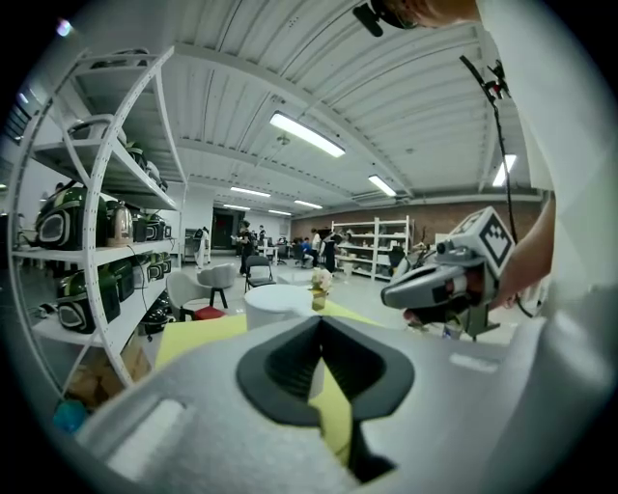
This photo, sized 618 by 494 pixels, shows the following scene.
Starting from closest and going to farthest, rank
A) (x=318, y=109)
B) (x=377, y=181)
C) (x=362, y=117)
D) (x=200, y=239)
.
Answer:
(x=318, y=109) < (x=362, y=117) < (x=377, y=181) < (x=200, y=239)

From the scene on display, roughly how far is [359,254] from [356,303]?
257.3 cm

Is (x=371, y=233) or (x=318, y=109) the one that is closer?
(x=318, y=109)

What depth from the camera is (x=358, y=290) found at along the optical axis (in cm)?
331.5

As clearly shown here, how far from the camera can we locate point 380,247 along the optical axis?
170.71 inches

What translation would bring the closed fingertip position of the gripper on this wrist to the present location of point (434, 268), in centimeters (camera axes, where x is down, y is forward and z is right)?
(-1.9, 6.5, 16.3)

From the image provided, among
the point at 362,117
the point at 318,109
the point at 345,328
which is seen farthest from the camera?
the point at 362,117

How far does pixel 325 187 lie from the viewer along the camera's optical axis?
13.469ft

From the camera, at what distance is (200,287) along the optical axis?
1106 millimetres

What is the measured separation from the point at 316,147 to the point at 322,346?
3.074m

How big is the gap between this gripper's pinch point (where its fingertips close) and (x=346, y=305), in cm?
271.7

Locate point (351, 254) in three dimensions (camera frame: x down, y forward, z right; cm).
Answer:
(34.3, 516.6, 129.3)

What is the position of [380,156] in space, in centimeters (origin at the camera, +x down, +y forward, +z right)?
(-165.5, 235.8, 123.1)

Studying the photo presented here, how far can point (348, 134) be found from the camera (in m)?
1.785

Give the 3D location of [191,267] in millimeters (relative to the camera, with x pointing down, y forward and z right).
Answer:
(718, 3719, -3844)

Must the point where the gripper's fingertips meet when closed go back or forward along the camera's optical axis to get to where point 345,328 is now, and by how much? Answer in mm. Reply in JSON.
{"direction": "back", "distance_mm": 25}

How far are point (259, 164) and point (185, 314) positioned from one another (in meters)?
2.986

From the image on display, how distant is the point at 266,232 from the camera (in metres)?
5.942

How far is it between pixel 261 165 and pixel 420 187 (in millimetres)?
4245

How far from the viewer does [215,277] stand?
2.519 metres

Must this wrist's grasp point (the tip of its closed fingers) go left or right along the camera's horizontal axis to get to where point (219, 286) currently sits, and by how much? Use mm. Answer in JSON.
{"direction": "left", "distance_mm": 1934}

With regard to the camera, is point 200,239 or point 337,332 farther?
point 200,239

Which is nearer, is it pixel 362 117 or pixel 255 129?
pixel 362 117

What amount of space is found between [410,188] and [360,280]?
3072mm

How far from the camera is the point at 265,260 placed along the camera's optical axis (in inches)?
99.83

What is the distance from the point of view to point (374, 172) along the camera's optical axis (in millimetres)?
3202

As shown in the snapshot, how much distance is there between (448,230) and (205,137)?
237.44 inches
